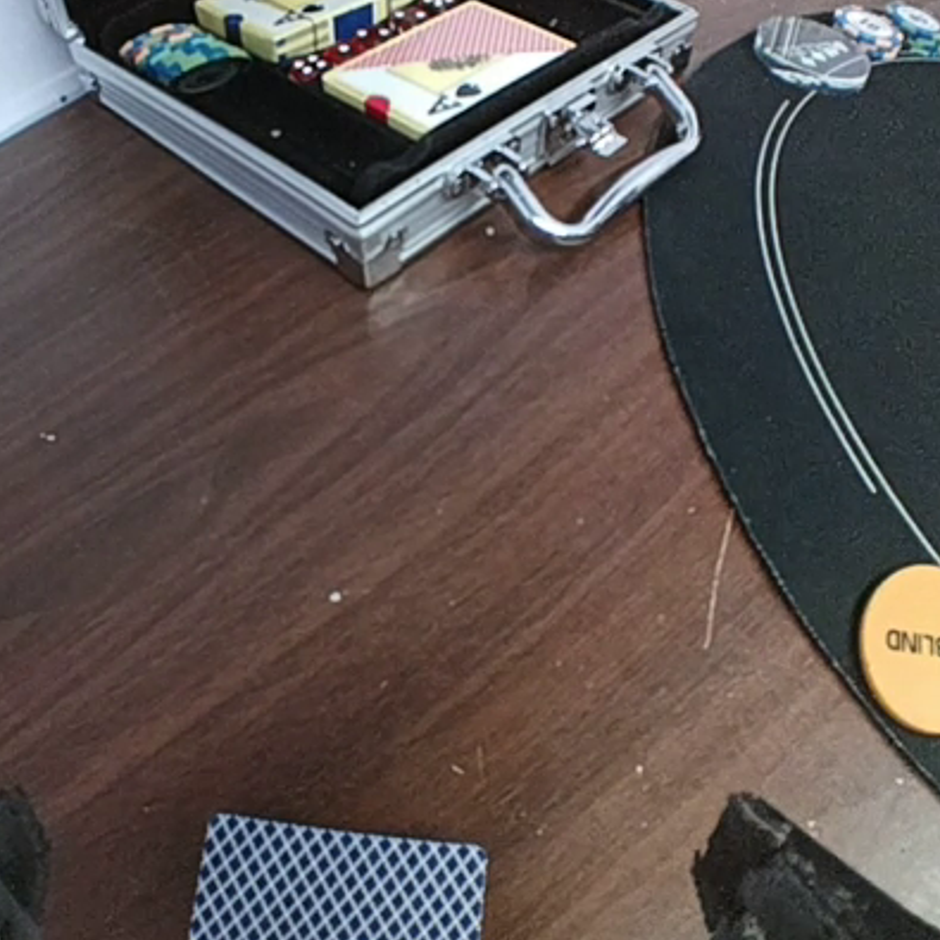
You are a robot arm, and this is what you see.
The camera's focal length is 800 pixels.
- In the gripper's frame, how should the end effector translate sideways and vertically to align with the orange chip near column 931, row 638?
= Right: 0.153 metres, down: 0.036 metres
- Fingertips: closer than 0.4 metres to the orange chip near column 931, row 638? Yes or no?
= Yes
